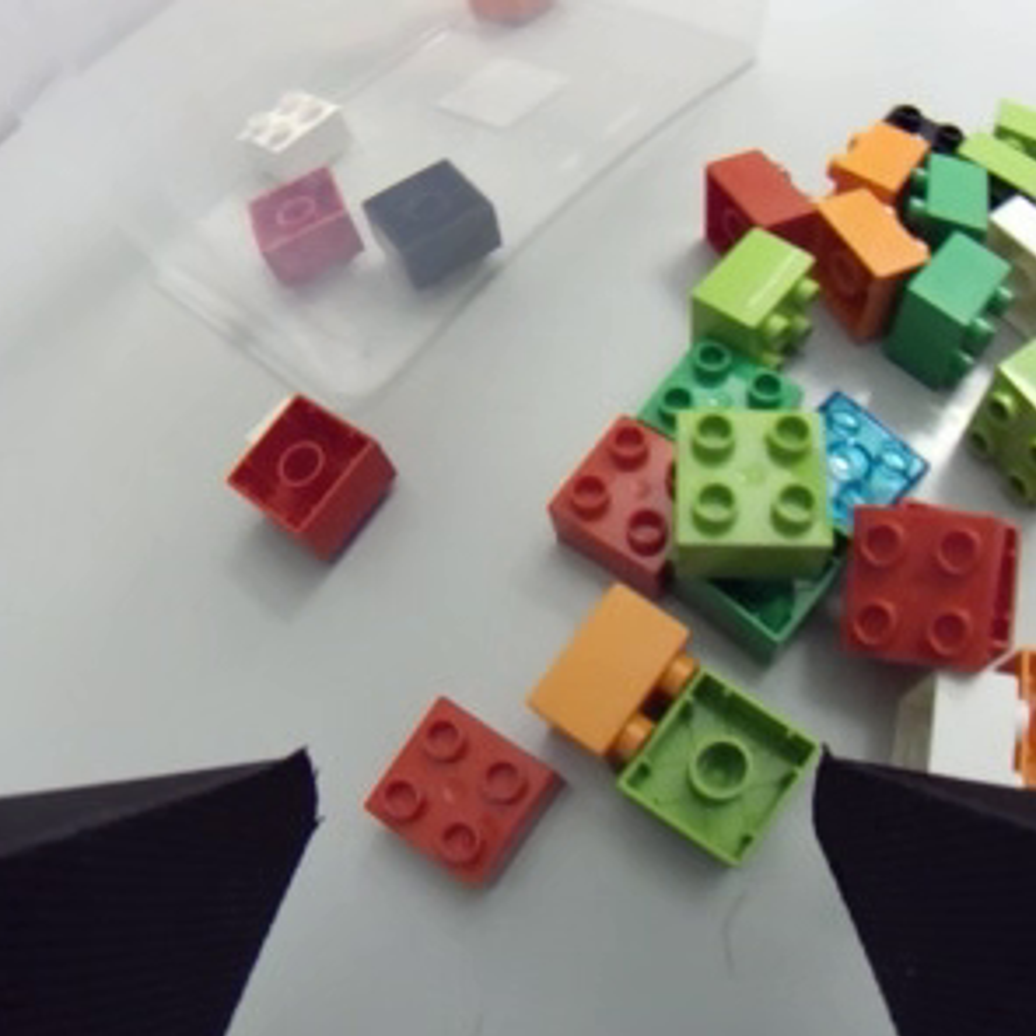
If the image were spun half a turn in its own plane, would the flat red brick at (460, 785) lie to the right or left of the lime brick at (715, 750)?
right

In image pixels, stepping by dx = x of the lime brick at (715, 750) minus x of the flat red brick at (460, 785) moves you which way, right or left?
right

